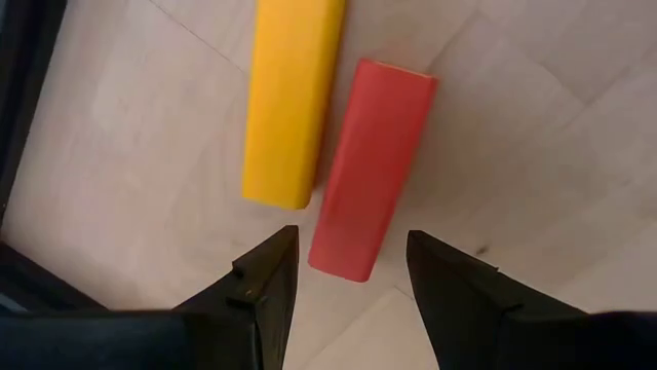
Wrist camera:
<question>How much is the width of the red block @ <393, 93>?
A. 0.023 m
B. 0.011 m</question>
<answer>A. 0.023 m</answer>
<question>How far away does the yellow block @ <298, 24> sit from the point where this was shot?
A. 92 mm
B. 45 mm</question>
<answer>A. 92 mm</answer>
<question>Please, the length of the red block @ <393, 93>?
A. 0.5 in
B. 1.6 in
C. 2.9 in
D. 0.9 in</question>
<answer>C. 2.9 in</answer>
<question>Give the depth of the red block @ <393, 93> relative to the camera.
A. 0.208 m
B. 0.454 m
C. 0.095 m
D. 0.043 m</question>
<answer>C. 0.095 m</answer>
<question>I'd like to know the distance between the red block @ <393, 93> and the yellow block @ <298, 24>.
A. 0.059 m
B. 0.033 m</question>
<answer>B. 0.033 m</answer>
